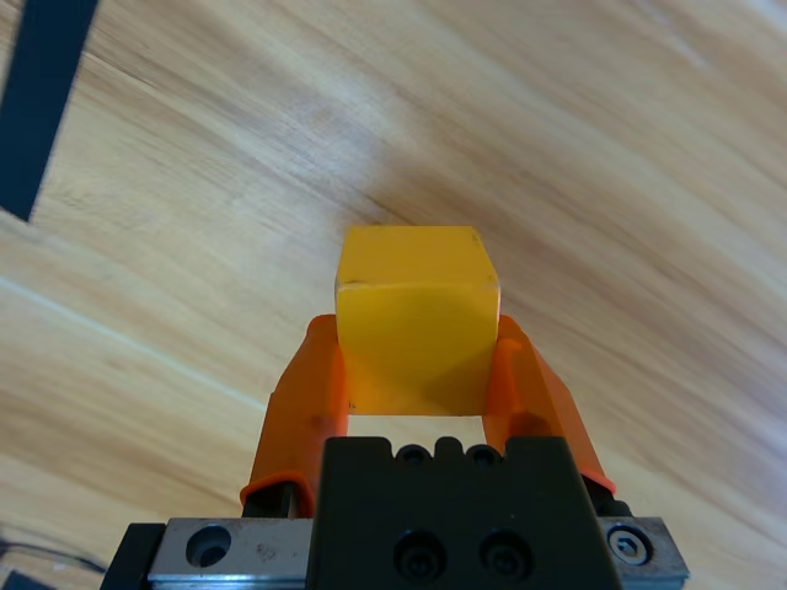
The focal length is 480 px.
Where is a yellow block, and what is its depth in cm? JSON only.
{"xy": [416, 288], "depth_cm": 11.8}
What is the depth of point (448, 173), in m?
0.17
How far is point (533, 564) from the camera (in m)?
0.06
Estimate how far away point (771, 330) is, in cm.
19.1
